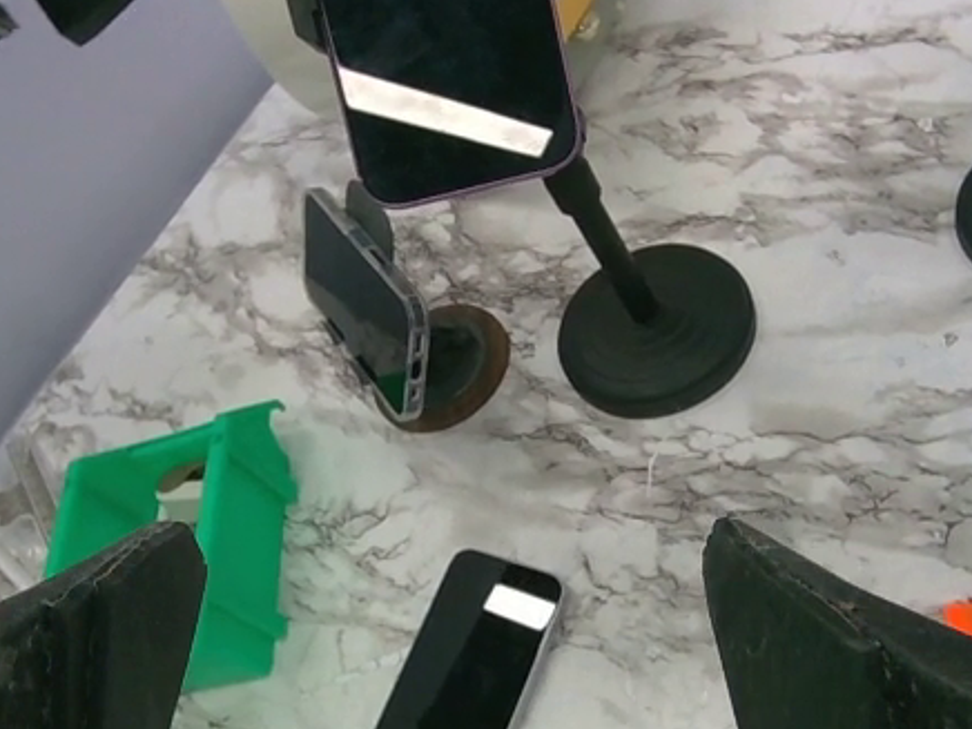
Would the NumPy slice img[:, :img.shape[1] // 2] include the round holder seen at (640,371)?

no

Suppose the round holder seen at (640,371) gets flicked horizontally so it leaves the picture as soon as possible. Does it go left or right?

right

